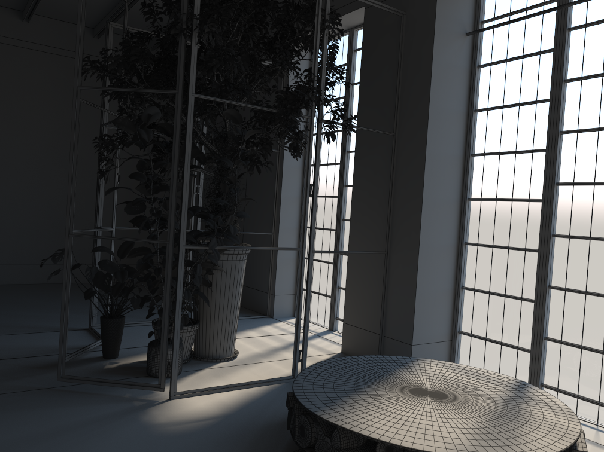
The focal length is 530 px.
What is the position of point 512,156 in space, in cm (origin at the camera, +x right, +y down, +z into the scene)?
(186, -61, 467)

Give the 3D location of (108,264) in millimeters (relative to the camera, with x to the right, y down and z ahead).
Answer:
(-1453, 290, 3992)

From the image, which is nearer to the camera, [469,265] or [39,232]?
[469,265]

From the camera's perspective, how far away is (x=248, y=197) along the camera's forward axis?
25.8ft

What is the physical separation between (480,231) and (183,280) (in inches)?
107

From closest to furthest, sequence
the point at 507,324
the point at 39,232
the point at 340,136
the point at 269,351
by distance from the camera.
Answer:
the point at 507,324
the point at 269,351
the point at 340,136
the point at 39,232

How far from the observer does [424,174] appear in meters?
4.76

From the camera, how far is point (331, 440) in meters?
2.78

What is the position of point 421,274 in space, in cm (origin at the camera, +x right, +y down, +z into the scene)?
(109, 44, 481)

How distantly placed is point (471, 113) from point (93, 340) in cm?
437

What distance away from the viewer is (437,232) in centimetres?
489

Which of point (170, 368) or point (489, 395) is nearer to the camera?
point (489, 395)

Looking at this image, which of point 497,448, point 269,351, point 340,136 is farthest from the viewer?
point 340,136

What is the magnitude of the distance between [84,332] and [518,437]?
15.0 ft

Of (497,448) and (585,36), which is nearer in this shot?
(497,448)

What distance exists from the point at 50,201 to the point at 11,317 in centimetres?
301

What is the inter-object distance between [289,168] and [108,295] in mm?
3146

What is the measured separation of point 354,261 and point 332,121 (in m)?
1.60

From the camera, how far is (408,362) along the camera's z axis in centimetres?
397

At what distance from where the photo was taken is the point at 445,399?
3202 mm

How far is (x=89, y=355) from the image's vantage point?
16.1 ft

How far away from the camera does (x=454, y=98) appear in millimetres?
4920

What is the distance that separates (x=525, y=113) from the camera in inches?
181
